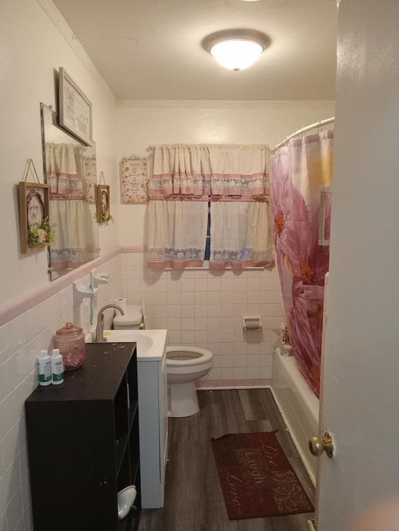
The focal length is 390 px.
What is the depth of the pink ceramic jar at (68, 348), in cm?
163.9
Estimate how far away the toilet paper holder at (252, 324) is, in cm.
346.3
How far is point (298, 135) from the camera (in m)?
2.16
